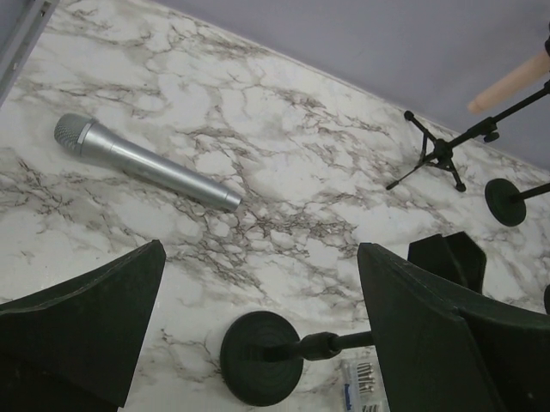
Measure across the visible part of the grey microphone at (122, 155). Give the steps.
Actual span ≈ 22.8 cm
Edges: (57, 122), (227, 210)
Span in the image = √((227 - 57)² + (210 - 122)²) = 191 px
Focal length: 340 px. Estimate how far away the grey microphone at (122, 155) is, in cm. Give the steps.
Distance = focal length × actual span / span in the image = 340 × 22.8 / 191 = 40.6 cm
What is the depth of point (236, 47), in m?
0.575
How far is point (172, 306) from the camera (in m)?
0.406
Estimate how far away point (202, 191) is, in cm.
44.1
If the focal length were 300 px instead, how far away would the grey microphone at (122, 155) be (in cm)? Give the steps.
Distance = focal length × actual span / span in the image = 300 × 22.8 / 191 = 35.8 cm
